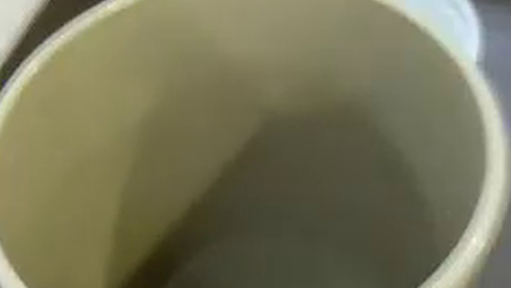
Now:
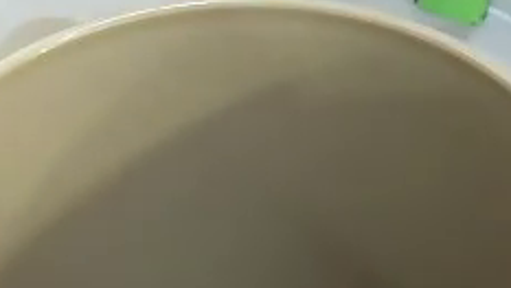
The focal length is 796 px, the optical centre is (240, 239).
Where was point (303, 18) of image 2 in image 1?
moved
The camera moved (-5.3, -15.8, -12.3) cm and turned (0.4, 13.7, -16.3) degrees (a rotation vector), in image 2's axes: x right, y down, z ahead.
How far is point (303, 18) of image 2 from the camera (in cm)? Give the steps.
Same point in image 1: it moved, so can't triangulate
Depth by eye ≈ 11.0 cm
